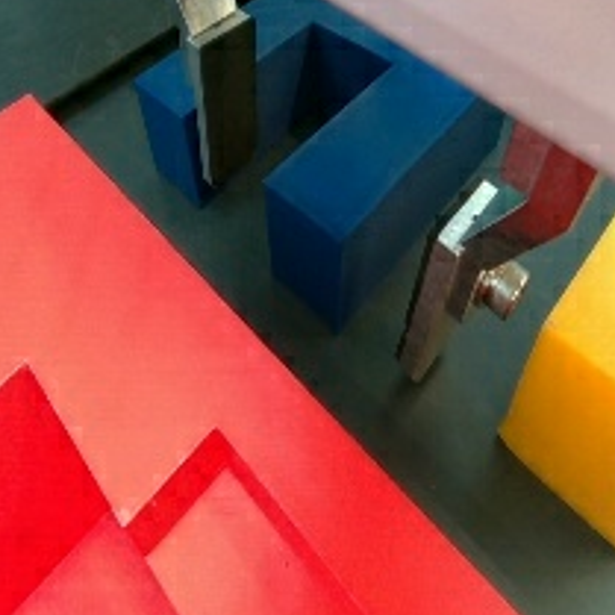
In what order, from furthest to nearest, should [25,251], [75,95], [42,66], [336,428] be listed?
[75,95] > [42,66] > [25,251] > [336,428]

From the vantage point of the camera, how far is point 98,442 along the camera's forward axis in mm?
69

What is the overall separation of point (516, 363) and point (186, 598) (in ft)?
0.361

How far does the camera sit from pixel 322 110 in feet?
0.669

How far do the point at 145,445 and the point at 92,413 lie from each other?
0.011 meters

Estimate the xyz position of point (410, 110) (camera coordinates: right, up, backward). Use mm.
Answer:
(33, 48, -153)

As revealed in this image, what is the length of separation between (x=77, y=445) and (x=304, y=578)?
0.038 m

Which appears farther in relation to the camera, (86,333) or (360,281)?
(360,281)

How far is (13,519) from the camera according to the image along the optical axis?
0.088 meters

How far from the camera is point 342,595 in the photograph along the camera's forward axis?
0.195 ft

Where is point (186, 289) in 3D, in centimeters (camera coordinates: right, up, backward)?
(-2.2, 0.2, -8.4)

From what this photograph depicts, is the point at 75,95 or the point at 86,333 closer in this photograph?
the point at 86,333

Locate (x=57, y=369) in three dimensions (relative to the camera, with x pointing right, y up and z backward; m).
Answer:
(-0.042, -0.008, -0.076)

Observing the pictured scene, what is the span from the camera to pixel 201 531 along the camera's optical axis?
7.1cm

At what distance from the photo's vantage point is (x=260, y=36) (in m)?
0.182

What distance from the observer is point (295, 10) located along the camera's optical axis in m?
0.191

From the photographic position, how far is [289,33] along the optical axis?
181 millimetres

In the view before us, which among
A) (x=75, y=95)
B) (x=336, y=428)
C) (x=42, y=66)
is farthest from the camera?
(x=75, y=95)

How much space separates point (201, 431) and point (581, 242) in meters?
0.148

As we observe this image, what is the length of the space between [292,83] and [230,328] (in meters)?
0.134

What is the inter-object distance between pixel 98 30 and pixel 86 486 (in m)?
0.180

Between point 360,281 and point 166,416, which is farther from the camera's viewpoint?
point 360,281

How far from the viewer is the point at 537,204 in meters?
0.098
